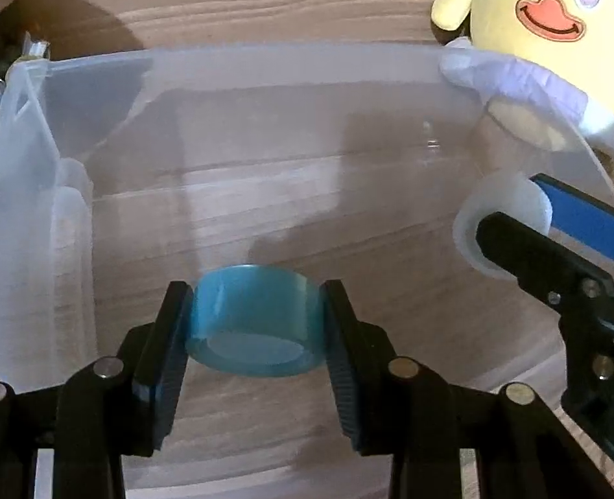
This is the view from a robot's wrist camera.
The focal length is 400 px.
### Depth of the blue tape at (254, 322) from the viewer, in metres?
0.096 metres

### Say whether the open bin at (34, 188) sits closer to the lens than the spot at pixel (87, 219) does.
yes

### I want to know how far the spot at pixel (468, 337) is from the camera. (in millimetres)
186 millimetres

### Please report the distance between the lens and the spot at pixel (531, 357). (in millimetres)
186 millimetres

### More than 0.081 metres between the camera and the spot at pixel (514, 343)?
yes

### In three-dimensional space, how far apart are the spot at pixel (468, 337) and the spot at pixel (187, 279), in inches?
5.4 inches

